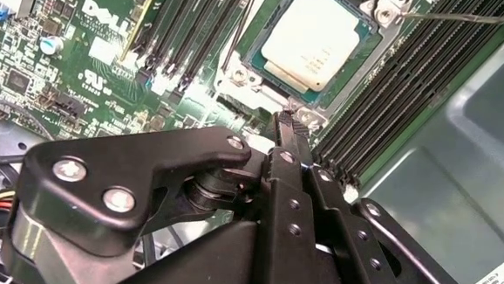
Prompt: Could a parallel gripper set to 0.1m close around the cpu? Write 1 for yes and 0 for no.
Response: 1

